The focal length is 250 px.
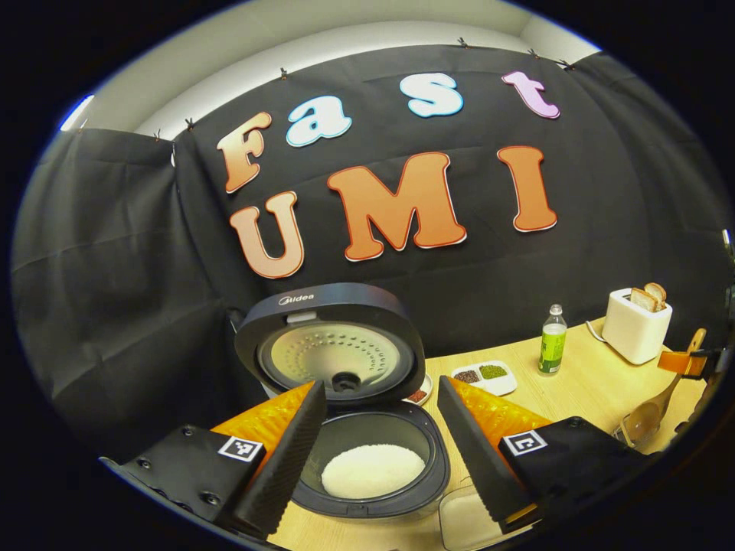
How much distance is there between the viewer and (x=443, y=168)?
23.48 inches

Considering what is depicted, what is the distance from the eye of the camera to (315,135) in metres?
0.670

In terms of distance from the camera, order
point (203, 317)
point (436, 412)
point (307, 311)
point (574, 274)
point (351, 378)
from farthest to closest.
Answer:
point (203, 317)
point (574, 274)
point (436, 412)
point (351, 378)
point (307, 311)

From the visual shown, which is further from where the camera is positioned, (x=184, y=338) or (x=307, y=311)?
(x=184, y=338)

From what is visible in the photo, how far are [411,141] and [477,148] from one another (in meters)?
0.193

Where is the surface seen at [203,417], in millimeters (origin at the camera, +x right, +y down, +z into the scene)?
(-626, 602, 613)

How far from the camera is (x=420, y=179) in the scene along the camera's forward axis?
618mm

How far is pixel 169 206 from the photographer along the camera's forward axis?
2.436ft

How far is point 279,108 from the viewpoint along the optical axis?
0.665 m

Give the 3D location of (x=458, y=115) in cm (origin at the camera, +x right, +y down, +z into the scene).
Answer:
(26.9, -54.3, 54.4)

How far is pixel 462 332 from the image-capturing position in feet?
2.373

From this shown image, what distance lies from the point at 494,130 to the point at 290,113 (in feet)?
2.251

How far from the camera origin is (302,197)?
0.724 metres

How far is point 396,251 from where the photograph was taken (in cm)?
69.9

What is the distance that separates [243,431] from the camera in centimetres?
7.5

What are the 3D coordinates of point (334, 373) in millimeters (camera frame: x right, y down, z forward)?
(-47, 158, 322)

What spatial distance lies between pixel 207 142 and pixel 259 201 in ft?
1.648

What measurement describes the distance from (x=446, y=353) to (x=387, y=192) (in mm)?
610

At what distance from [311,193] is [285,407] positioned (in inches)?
28.58

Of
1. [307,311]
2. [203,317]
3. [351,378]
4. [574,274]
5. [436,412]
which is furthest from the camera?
[203,317]

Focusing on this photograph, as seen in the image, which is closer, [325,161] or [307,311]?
[307,311]

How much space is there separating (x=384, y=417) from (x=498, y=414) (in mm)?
305
